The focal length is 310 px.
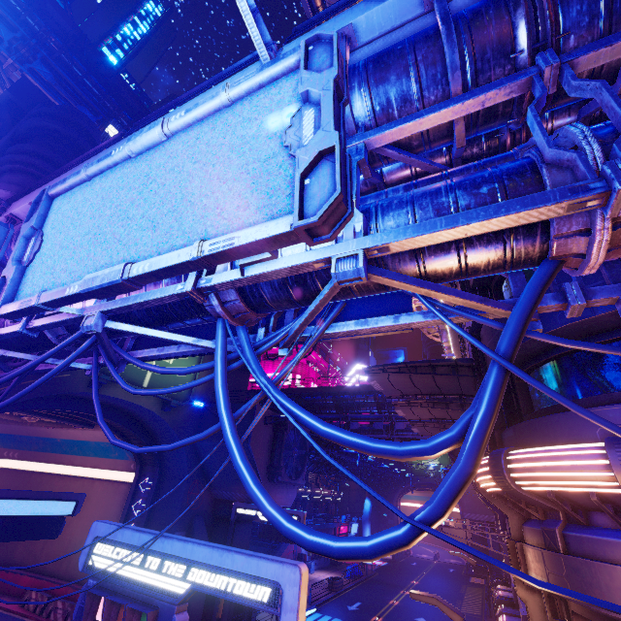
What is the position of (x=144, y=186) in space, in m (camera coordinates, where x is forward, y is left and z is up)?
(5.22, 2.80, 2.08)

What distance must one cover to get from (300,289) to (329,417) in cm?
3477

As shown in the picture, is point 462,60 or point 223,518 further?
point 223,518

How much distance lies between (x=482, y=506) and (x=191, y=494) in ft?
91.4

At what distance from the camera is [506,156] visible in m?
4.64

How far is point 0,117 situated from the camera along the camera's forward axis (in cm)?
1680

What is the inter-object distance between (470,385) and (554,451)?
23.4 ft

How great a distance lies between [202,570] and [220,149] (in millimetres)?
7028

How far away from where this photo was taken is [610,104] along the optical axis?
320 centimetres

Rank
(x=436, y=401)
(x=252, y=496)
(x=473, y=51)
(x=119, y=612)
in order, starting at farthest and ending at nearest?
(x=436, y=401)
(x=119, y=612)
(x=473, y=51)
(x=252, y=496)

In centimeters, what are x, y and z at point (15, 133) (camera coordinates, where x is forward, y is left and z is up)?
(1534, 1460, 875)

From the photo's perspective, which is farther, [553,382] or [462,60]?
[553,382]

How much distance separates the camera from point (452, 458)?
30.0m

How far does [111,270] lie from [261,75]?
3.54 metres

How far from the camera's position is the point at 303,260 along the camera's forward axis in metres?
3.96

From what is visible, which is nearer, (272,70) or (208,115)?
(272,70)

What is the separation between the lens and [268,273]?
419 centimetres

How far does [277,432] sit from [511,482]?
18838 mm

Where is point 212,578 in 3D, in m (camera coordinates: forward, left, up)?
(5.35, 1.70, -4.62)

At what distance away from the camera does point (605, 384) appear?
6.20 meters

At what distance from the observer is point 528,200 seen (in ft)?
9.81

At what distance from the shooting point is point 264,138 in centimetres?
416

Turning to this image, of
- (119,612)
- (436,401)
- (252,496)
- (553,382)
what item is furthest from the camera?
(436,401)
